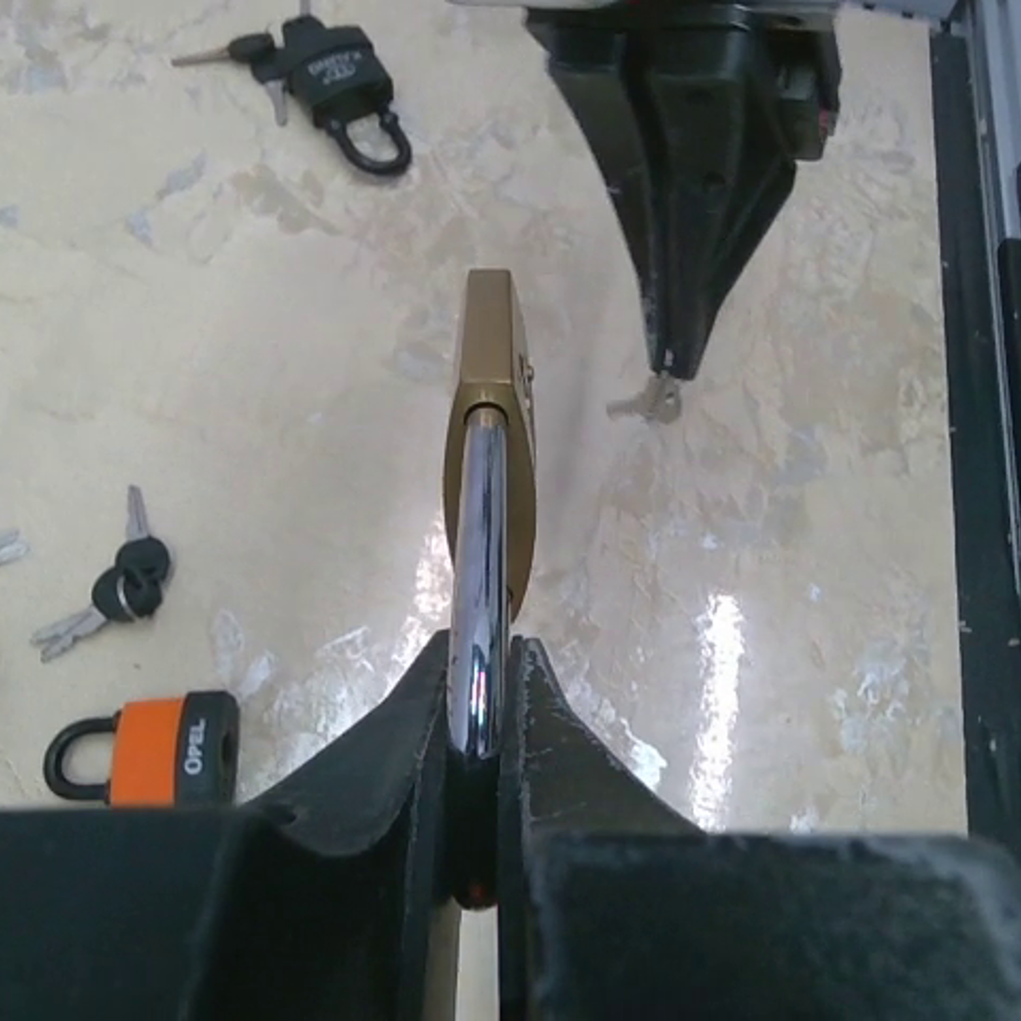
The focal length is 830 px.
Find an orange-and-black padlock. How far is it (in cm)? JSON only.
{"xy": [173, 756], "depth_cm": 31.3}
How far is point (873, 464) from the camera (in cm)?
42.5
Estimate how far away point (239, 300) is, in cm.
43.4
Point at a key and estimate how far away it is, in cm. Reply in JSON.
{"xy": [254, 47], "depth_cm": 50.5}
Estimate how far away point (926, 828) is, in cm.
34.9
